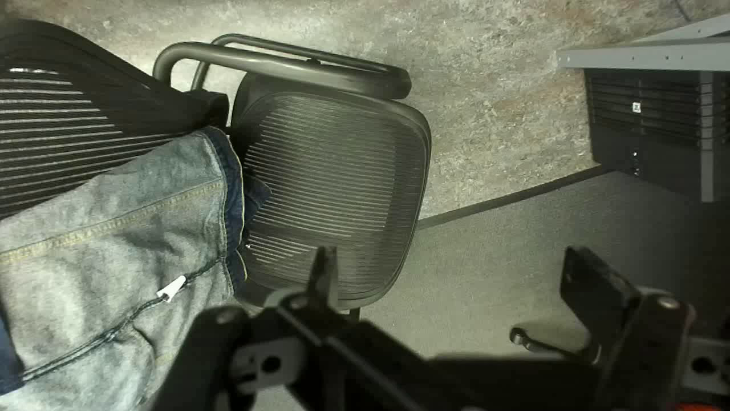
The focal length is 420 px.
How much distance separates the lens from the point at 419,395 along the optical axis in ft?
0.243

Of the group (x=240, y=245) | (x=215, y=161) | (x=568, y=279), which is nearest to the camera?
(x=568, y=279)

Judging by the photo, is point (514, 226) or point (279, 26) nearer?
point (279, 26)

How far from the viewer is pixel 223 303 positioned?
2.358 feet

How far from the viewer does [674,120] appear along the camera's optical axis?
1.020 meters

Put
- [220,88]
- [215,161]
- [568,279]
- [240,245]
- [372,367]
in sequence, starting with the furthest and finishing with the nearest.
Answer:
[220,88] → [240,245] → [215,161] → [568,279] → [372,367]

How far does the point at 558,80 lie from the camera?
4.298ft

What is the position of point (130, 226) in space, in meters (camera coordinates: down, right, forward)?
(0.025, -0.292, 0.516)

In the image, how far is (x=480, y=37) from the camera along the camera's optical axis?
1.243 m

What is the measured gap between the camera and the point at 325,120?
0.851 metres

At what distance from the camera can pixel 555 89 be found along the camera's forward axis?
1.319m

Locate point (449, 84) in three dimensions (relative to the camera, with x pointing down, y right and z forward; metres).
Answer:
(-0.373, 0.251, 1.279)

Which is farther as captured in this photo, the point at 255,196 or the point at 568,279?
the point at 255,196

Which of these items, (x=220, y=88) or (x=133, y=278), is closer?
(x=133, y=278)

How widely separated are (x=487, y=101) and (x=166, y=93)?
100.1 cm

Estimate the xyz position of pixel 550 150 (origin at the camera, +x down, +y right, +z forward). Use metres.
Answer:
(-0.185, 0.606, 1.388)

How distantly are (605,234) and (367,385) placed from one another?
166.1 centimetres

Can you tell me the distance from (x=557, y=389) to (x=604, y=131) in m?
1.426

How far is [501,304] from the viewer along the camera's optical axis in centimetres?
156.3

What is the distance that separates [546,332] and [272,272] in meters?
1.181

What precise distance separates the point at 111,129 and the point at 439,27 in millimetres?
973

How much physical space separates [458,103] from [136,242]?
3.394 feet

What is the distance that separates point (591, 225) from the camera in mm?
1487
